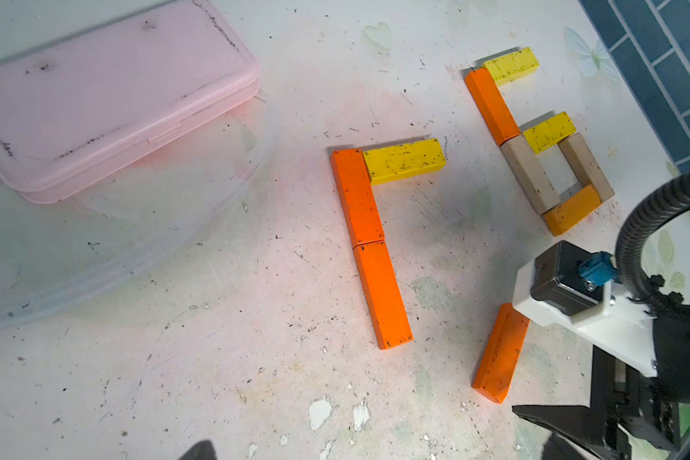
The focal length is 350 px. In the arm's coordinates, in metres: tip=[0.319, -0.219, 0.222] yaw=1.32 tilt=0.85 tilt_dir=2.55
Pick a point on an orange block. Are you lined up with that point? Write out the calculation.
Orange block: pixel (388, 314)
Going straight down, the gripper lands at: (284, 394)
Error right in the image ≈ 0.082 m
Error up in the image ≈ 0.059 m
Image right, in the arm's axes = (cos(yaw), sin(yaw)) = (cos(1.32), sin(1.32)) = (0.248, 0.969)
Image up, in the arm's axes = (-sin(yaw), cos(yaw)) = (-0.969, 0.248)
Move = error right × image right + error up × image up = 0.082 × (0.248, 0.969) + 0.059 × (-0.969, 0.248) = (-0.037, 0.094) m
Target = tip + move = (0.319, -0.219) + (-0.037, 0.094) = (0.282, -0.125) m
Length of the move = √((-0.037)² + 0.094²) = 0.101 m
Lined up (within 0.02 m)? 0.101 ≥ 0.02, so no
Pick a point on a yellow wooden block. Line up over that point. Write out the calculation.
Yellow wooden block: pixel (543, 135)
Going straight down, the gripper lands at: (284, 394)
Error right in the image ≈ 0.290 m
Error up in the image ≈ 0.273 m
Image right, in the arm's axes = (cos(yaw), sin(yaw)) = (cos(1.32), sin(1.32)) = (0.248, 0.969)
Image up, in the arm's axes = (-sin(yaw), cos(yaw)) = (-0.969, 0.248)
Move = error right × image right + error up × image up = 0.290 × (0.248, 0.969) + 0.273 × (-0.969, 0.248) = (-0.193, 0.349) m
Target = tip + move = (0.319, -0.219) + (-0.193, 0.349) = (0.126, 0.130) m
Length of the move = √((-0.193)² + 0.349²) = 0.399 m
Lined up before moving (within 0.02 m)? 0.399 ≥ 0.02, so no
